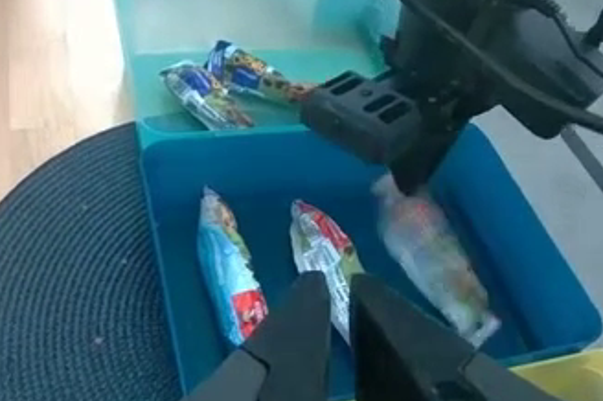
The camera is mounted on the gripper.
What's the fingertip-to-target distance if the target is the wrapper at (227, 263)? about 28.4 cm
Align with the blue tray at (267, 168): left or right? left
Question for the scene: gripper goes 47 cm ahead in its facing direction — is the blue tray at (267, 168) still beyond it? no
